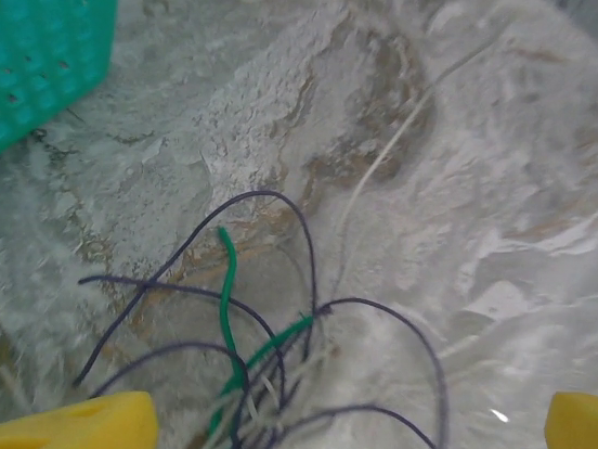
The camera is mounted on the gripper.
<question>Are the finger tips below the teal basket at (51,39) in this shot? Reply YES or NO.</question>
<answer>YES.</answer>
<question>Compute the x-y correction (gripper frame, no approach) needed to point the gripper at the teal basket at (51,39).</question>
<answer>I'd say 101 mm to the left and 77 mm up.</answer>
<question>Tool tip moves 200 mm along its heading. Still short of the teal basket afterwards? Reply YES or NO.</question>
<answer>NO</answer>
